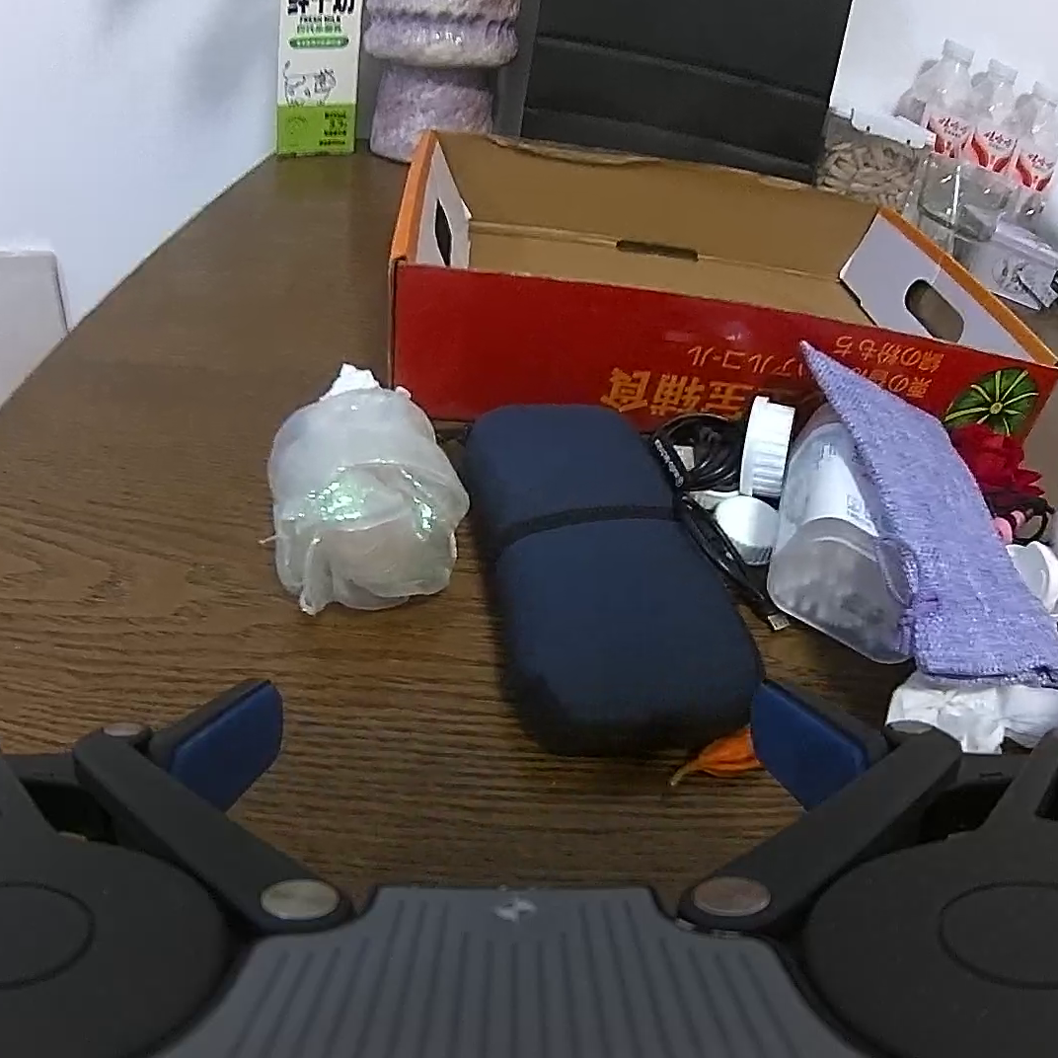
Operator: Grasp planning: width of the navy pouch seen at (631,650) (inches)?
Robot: 2.6
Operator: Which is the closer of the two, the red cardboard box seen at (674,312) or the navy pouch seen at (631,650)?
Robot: navy pouch
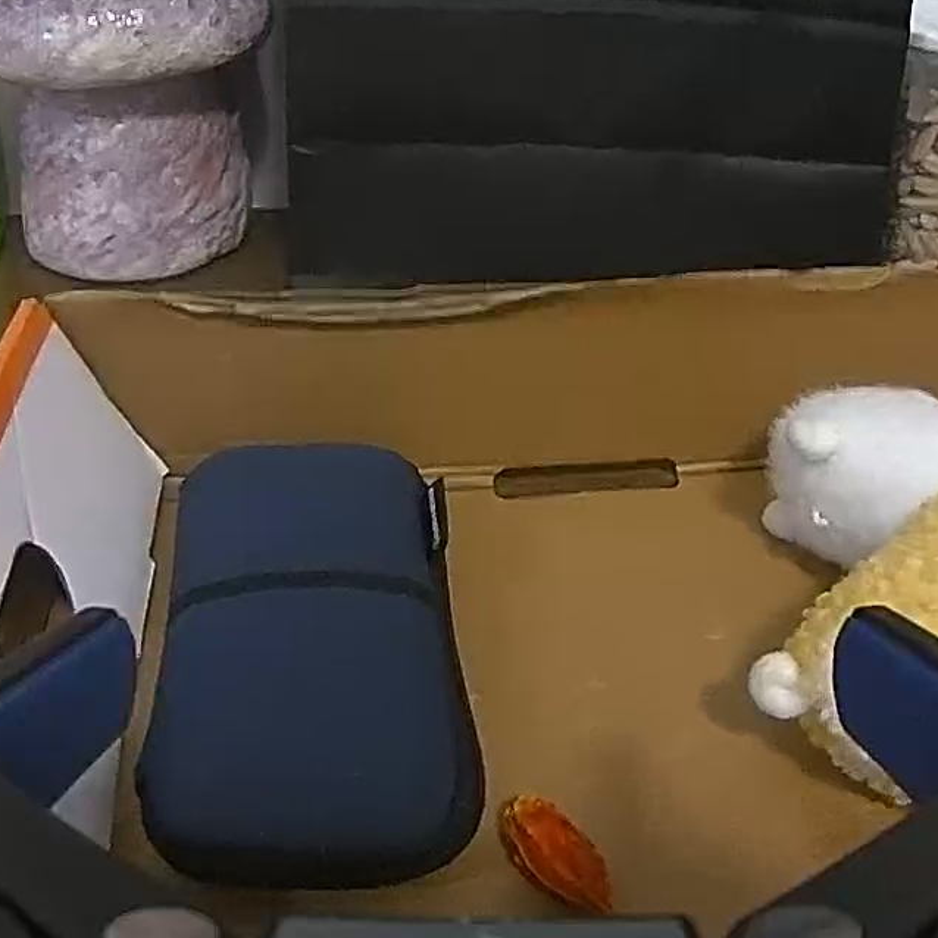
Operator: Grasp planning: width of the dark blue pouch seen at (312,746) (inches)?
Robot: 2.7
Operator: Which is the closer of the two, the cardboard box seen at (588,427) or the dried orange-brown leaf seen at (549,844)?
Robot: dried orange-brown leaf
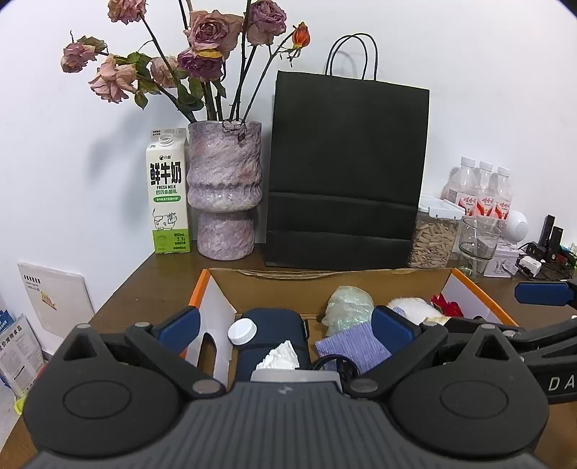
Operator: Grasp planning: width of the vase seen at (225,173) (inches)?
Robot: 4.9
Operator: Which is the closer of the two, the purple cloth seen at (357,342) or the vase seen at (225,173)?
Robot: purple cloth
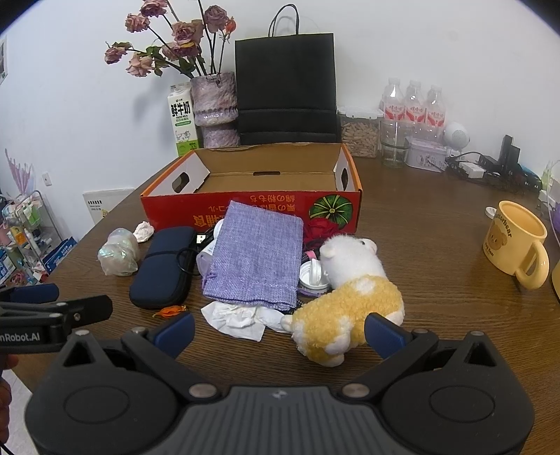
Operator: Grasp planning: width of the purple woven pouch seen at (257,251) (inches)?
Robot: 3.7
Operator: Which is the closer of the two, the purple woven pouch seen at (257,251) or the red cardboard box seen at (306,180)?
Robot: purple woven pouch
